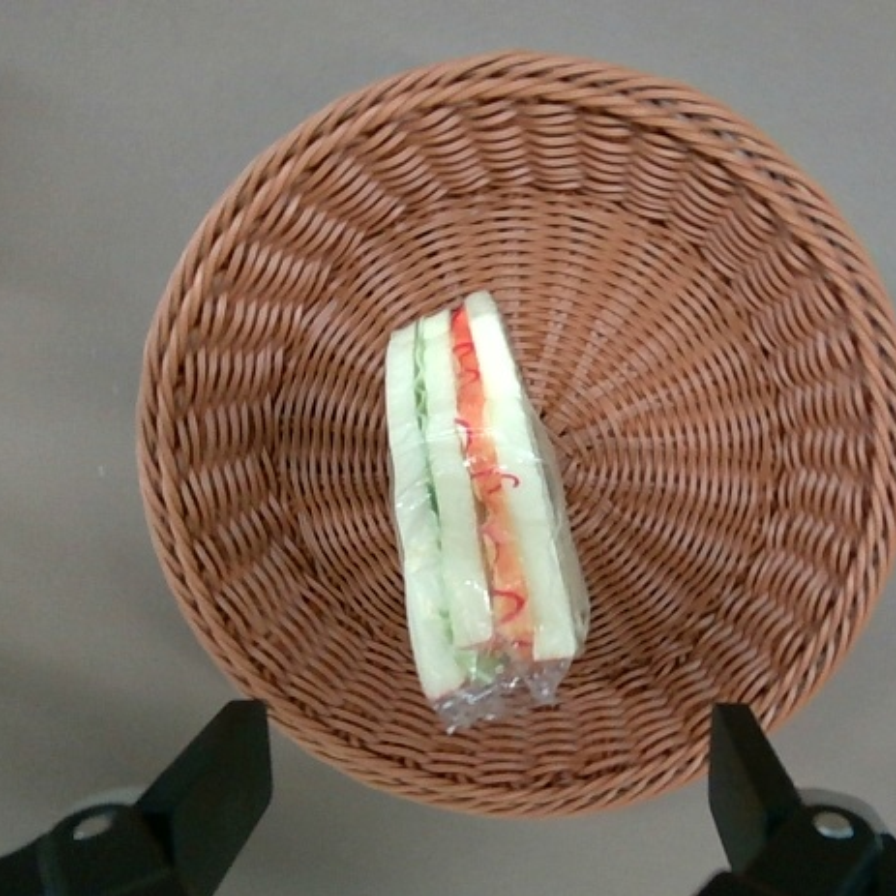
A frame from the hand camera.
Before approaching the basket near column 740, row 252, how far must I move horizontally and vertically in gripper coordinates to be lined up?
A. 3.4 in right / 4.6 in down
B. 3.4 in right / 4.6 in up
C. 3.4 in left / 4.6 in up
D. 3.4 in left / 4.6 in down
B. 3.4 in right / 4.6 in up
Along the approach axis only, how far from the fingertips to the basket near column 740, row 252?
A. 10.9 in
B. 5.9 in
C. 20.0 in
B. 5.9 in
